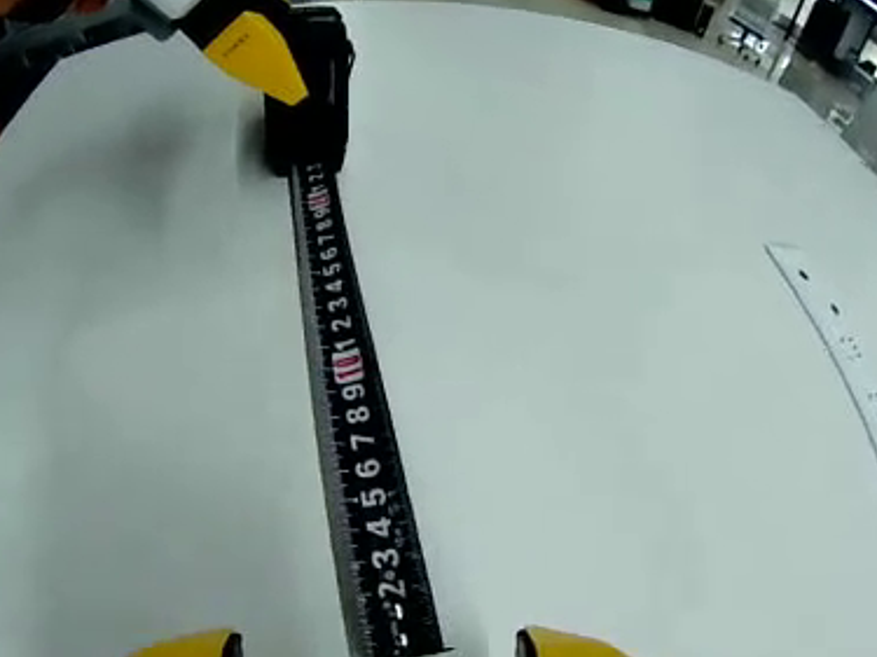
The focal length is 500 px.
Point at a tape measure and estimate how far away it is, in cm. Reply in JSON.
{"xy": [373, 527], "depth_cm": 14.7}
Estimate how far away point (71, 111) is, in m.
0.303
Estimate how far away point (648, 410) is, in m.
0.189
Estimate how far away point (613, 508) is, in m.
0.168
